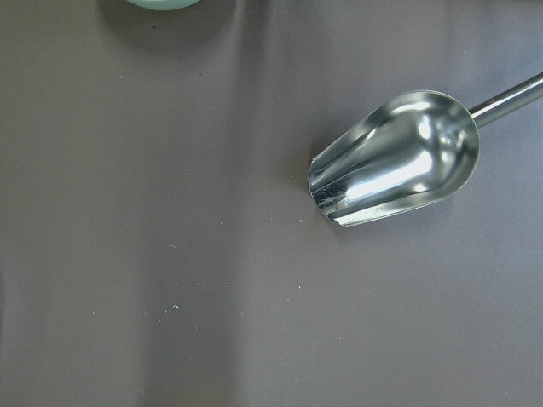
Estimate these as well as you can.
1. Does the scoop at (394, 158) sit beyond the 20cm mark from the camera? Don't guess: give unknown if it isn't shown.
Yes.
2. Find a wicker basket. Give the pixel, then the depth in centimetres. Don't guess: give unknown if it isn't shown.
unknown
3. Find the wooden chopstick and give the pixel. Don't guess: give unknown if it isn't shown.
unknown
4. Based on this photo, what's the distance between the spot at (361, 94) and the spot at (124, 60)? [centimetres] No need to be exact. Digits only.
23
